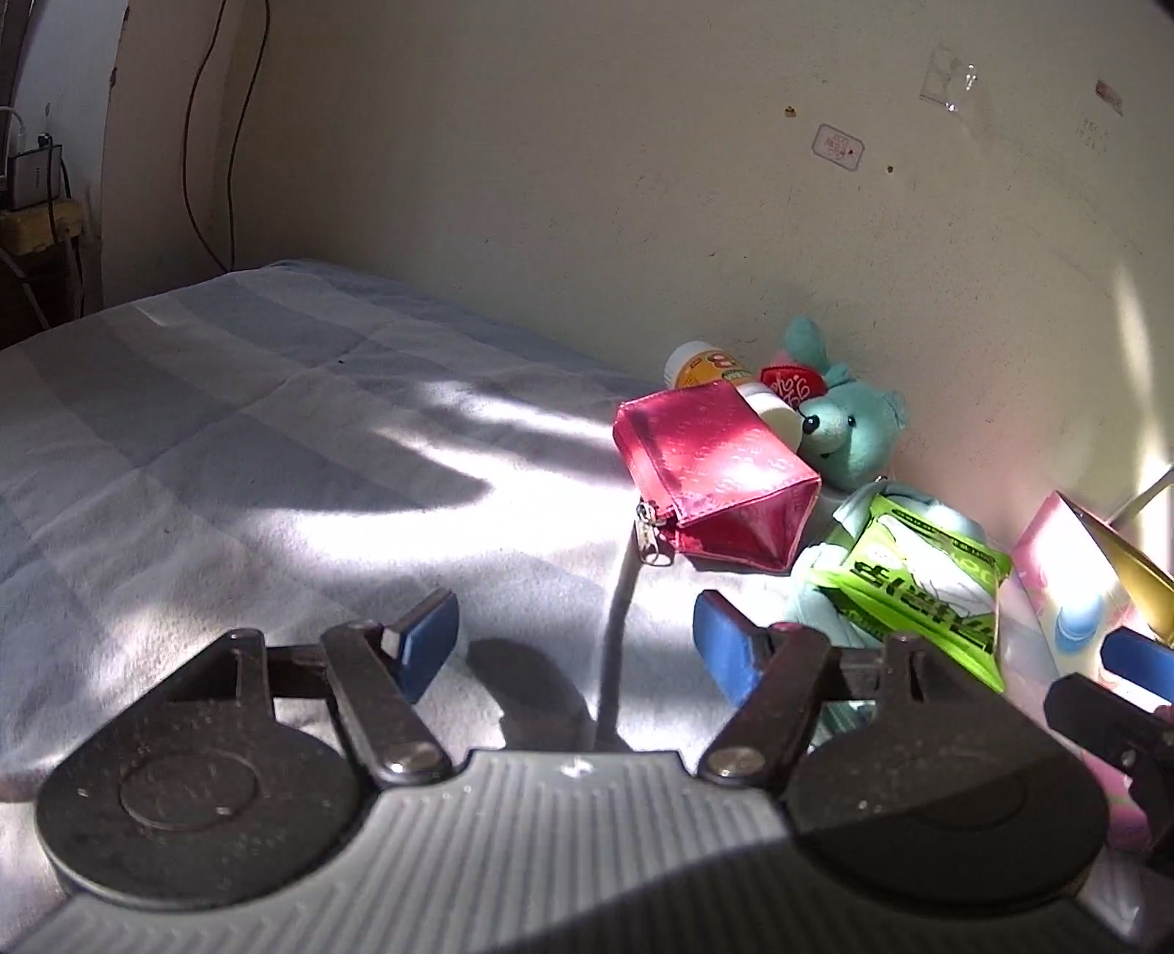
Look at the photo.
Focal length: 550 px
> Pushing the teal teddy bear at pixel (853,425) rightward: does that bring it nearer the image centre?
no
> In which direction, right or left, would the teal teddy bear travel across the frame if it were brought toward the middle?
left
